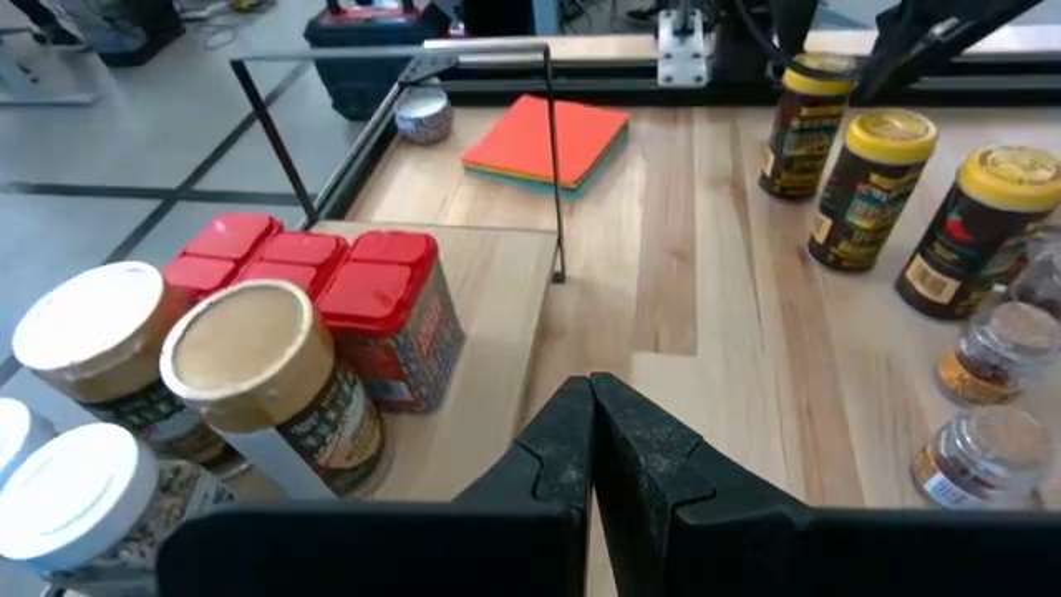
Question: If every pixel's y were replaced by height minus y, which side would the tan-lidded jar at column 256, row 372 land on, left or right?
Answer: Left.

Question: Because of the tan-lidded jar, which side of the frame is the safe lane, right or left?
Answer: Right.

